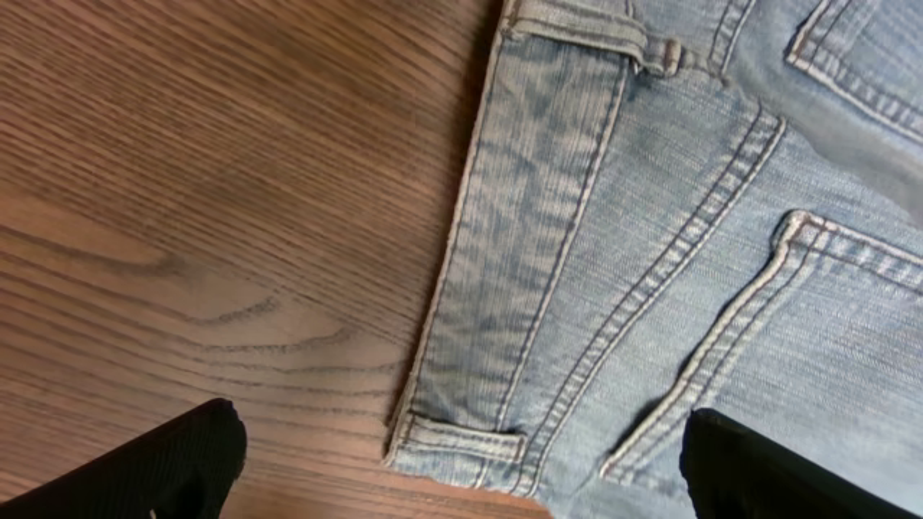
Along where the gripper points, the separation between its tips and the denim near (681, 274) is 100 millimetres.
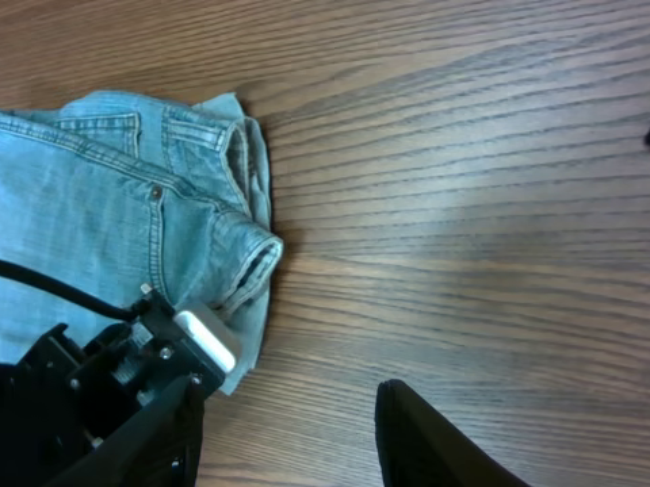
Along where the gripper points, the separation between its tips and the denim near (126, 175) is 248 millimetres.
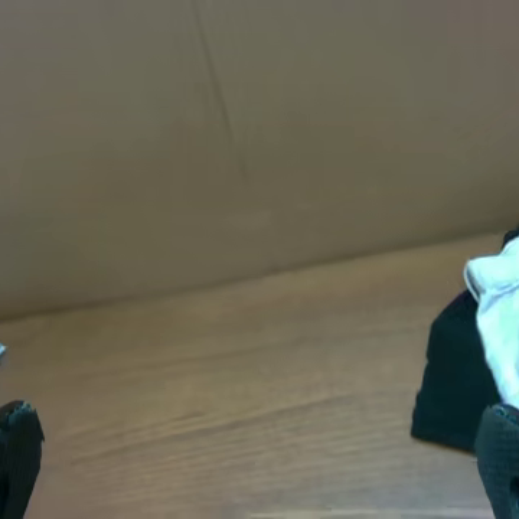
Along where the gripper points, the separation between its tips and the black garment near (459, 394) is 276 millimetres.
